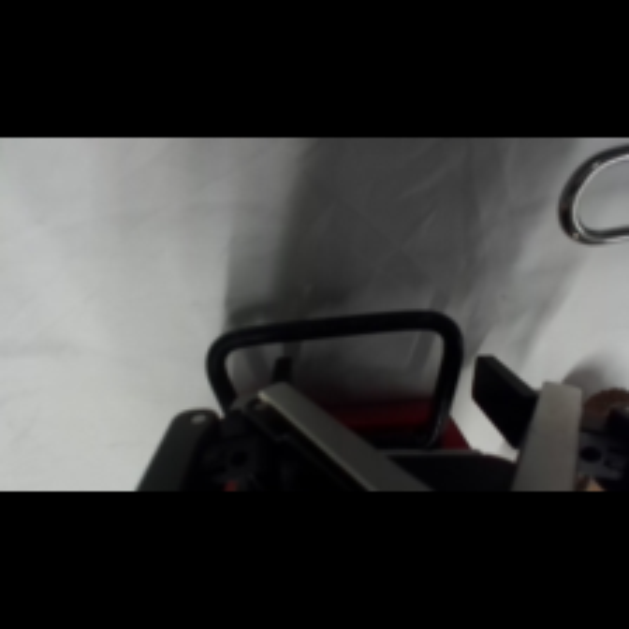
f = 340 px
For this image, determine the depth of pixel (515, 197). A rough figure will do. 14 centimeters
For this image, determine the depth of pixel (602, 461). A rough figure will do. 10 centimeters
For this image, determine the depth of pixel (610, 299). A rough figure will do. 16 centimeters
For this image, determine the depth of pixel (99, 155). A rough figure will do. 13 centimeters
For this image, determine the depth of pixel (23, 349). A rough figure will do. 16 centimeters
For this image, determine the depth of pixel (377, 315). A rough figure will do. 14 centimeters
